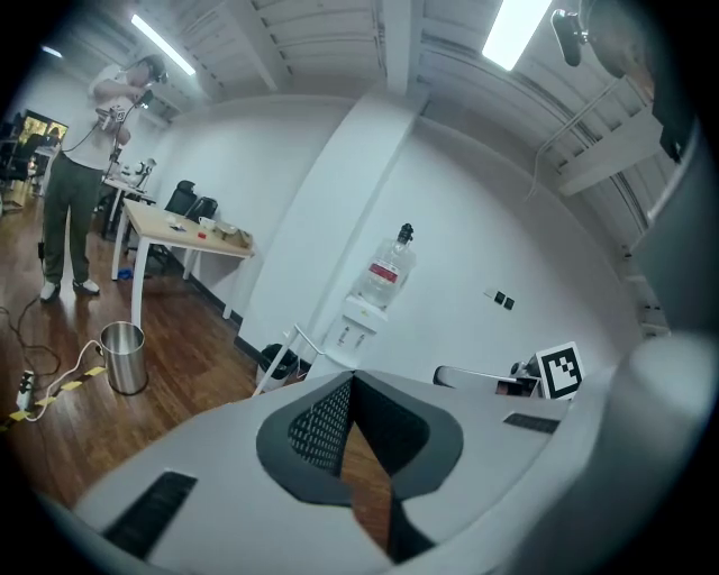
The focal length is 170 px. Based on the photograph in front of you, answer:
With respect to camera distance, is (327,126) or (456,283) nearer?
(456,283)

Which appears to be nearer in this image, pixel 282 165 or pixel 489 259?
pixel 489 259

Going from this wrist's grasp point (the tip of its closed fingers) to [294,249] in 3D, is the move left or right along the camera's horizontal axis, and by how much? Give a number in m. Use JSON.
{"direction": "left", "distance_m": 0.441}

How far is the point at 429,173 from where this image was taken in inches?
50.26

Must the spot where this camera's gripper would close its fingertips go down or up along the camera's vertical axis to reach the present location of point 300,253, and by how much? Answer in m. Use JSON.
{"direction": "up", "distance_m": 0.258}

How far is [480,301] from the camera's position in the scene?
1.219 metres

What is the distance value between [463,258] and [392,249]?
658 millimetres

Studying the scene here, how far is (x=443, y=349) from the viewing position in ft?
4.127

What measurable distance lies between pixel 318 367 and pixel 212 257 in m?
1.675

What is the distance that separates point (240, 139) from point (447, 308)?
3.027 meters

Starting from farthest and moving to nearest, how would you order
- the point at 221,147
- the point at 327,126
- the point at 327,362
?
1. the point at 221,147
2. the point at 327,126
3. the point at 327,362

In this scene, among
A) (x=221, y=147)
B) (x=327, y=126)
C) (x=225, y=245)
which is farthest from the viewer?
(x=221, y=147)

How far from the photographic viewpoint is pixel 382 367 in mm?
1327

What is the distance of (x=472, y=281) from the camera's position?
1.230 metres

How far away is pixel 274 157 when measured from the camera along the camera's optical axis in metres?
1.460

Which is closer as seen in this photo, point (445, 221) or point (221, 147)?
point (445, 221)

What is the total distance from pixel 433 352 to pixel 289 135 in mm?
2590

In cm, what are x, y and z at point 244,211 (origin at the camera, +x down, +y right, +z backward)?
(-73.1, -114.8, -150.8)

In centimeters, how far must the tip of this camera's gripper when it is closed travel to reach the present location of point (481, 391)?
16.4

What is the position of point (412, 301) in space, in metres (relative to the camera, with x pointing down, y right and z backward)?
(0.158, 0.462, -1.299)

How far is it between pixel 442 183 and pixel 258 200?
5.719ft

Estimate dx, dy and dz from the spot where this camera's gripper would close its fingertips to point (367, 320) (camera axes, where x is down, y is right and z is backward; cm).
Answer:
(19.2, 7.5, -93.8)

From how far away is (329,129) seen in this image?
4.531ft

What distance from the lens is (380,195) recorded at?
133.7 cm

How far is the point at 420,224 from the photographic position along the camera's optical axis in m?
1.292

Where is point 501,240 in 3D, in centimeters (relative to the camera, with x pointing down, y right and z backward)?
(-35.9, 128.7, -118.8)

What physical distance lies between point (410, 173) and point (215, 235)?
186.0 cm
